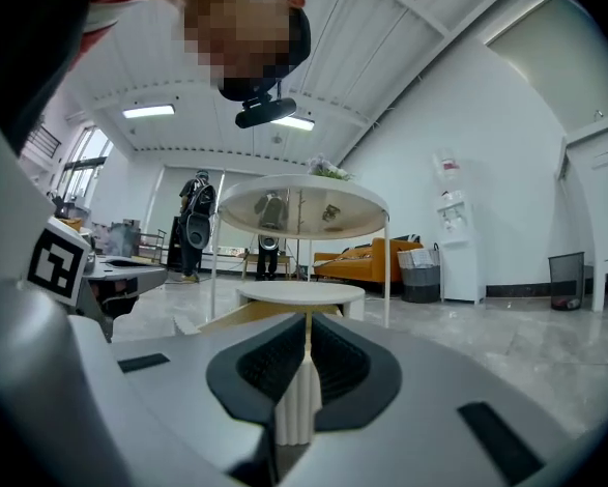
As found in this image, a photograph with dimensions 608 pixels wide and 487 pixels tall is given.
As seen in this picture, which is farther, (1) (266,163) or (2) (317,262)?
(1) (266,163)

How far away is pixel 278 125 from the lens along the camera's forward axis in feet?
8.473

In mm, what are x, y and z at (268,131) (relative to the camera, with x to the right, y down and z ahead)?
(-736, -2271, 2720)

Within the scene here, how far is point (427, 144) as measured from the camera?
132.0cm

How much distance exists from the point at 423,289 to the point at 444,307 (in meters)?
0.207

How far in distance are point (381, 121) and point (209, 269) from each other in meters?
4.338

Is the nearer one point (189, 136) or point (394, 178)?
point (394, 178)

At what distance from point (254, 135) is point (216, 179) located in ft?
4.806

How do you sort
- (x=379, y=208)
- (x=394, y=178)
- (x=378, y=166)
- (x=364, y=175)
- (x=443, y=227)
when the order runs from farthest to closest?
(x=364, y=175) > (x=378, y=166) > (x=394, y=178) > (x=443, y=227) > (x=379, y=208)

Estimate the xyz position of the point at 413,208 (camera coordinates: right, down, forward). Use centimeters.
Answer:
(129.2, -40.1, 158.1)

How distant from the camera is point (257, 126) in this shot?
2.603 meters

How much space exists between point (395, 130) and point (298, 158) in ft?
7.853

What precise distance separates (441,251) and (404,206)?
919 millimetres

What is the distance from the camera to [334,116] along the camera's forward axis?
211.6 centimetres

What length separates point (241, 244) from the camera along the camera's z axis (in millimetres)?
3515

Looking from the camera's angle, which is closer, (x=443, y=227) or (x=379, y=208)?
(x=379, y=208)

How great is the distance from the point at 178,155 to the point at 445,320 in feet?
17.471

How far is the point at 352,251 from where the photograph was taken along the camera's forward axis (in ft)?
7.857

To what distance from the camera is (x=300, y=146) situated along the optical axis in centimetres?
318.6

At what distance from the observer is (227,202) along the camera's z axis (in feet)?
1.291

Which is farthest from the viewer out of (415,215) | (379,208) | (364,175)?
(364,175)

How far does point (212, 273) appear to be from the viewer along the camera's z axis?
452mm

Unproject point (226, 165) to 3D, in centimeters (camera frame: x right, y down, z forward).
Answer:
(-194.3, -191.6, 341.8)
